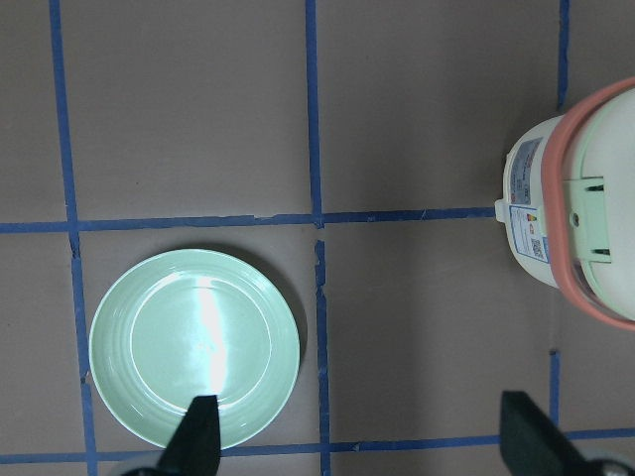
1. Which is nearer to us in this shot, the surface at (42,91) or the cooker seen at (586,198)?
That would be the cooker seen at (586,198).
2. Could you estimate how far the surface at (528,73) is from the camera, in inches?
Close to 17.9 inches.
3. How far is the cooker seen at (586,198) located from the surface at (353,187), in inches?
Around 8.4 inches, point to point.
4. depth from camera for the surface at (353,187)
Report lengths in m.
Its depth is about 0.461 metres.
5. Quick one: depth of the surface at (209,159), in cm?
The camera is 45.4 centimetres from the surface at (209,159).
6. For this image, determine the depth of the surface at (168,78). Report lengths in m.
Estimated at 0.445 metres.
